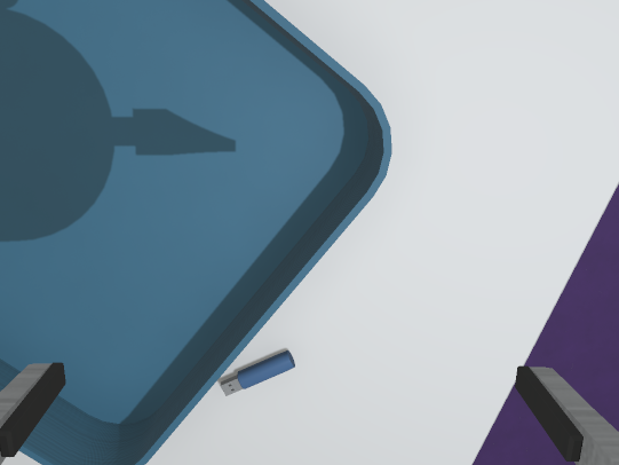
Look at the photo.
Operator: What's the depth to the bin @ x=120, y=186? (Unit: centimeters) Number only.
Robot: 30.5
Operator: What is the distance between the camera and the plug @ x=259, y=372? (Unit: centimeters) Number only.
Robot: 33.3
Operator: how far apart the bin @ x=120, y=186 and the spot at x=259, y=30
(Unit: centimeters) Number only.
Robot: 11.4
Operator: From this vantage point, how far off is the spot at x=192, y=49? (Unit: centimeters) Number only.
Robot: 28.7
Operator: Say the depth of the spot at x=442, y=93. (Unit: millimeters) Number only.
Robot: 302
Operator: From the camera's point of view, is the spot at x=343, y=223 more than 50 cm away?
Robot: Nope.
